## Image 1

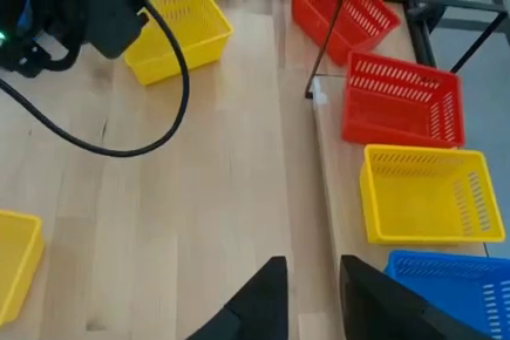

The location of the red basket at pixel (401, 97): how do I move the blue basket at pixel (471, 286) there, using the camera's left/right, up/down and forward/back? 5.5 cm left / 25.0 cm up / 8.6 cm forward.
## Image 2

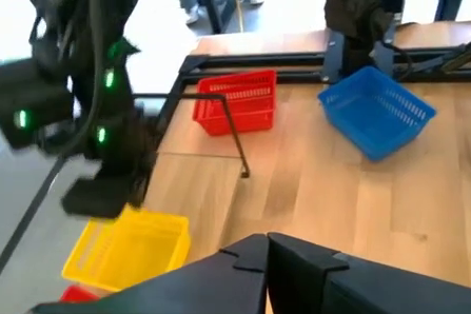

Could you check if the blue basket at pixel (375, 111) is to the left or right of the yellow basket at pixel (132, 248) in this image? Right.
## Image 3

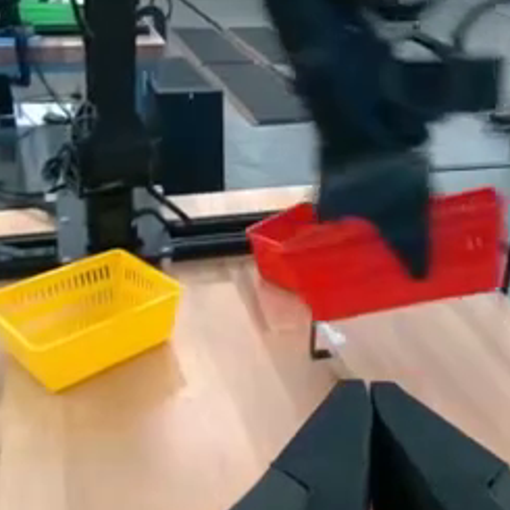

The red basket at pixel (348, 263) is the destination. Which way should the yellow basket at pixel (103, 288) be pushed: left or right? Right.
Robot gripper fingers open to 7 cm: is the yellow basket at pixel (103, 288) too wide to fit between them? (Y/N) Y.
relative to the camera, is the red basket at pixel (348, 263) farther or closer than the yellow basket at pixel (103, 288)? Closer.
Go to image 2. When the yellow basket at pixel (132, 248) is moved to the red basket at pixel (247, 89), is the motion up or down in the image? Up.
